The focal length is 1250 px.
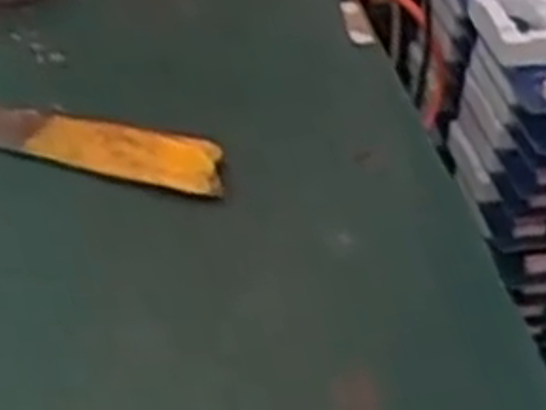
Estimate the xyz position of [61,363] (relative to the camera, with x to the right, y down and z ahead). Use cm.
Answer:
(-4.8, 3.6, 28.0)

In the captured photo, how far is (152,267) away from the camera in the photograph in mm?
309

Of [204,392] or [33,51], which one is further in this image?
[33,51]

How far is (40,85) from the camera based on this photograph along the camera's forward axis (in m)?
0.373

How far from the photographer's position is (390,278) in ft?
0.998

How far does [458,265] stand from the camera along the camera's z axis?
30.3 cm

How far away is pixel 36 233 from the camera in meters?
0.317

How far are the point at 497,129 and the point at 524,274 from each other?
80mm

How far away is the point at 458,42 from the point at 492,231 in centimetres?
11.5

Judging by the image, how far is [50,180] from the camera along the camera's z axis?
13.12 inches

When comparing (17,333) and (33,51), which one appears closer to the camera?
(17,333)

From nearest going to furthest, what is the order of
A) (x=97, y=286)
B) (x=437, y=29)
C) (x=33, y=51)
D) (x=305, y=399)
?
(x=305, y=399), (x=97, y=286), (x=33, y=51), (x=437, y=29)

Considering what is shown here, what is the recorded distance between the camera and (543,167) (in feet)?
2.054

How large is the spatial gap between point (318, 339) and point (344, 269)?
0.088ft

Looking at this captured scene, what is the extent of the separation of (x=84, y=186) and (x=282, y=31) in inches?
4.02

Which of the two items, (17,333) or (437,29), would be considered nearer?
(17,333)

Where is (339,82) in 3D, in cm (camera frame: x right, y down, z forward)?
(2.0, -3.7, 38.0)

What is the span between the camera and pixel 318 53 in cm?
39.3

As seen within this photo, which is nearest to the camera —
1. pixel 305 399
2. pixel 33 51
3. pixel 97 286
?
pixel 305 399

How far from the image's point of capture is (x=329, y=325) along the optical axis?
0.291m

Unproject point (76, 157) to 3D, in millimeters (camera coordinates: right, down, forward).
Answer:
(-53, -13, 337)

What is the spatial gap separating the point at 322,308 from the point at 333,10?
0.146 m

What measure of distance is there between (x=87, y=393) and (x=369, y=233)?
0.086m
